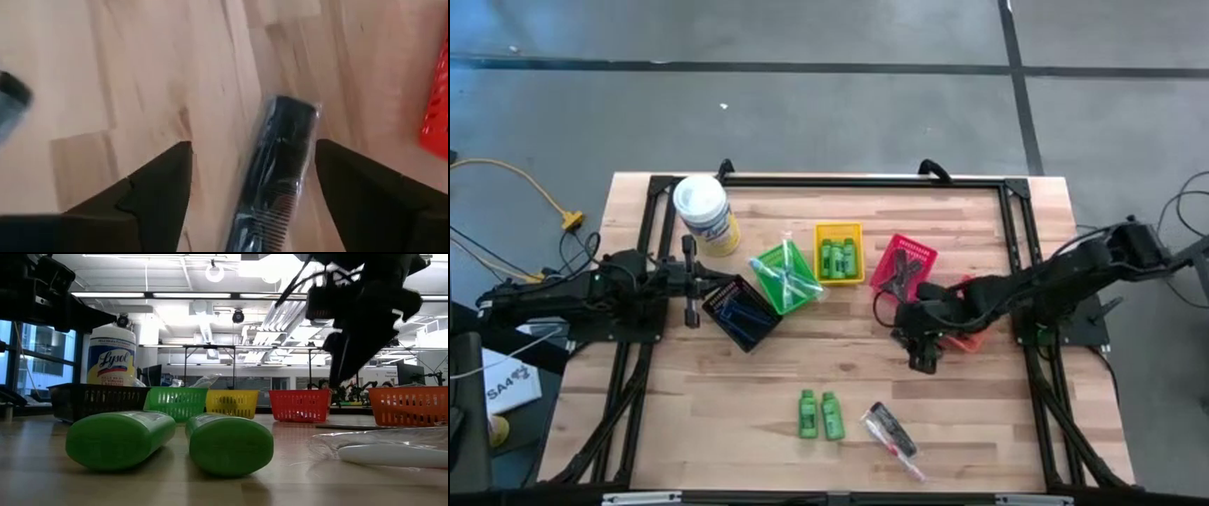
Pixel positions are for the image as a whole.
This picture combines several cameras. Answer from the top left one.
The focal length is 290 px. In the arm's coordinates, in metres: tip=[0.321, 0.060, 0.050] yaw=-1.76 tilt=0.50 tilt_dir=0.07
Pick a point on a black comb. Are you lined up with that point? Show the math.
Black comb: at (266, 174)
Spot straight below the gripper: (264, 144)
Offset right in the picture ~ 0.002 m
Offset up in the picture ~ -0.016 m
Picture right, in the arm's axes = (cos(yaw), sin(yaw)) = (cos(-1.76), sin(-1.76)) = (-0.188, -0.982)
Picture up, in the arm's axes = (-sin(yaw), cos(yaw)) = (0.982, -0.188)
Move = offset right * picture right + offset up * picture up = 0.002 * (-0.188, -0.982) + (-0.016) * (0.982, -0.188) = (-0.016, 0.001) m
New position = tip + move = (0.321, 0.060) + (-0.016, 0.001) = (0.305, 0.061) m
Distance to move = sqrt((-0.016)**2 + 0.001**2) = 0.016 m
Lined up (within 0.02 m)? 0.016 < 0.02, so yes
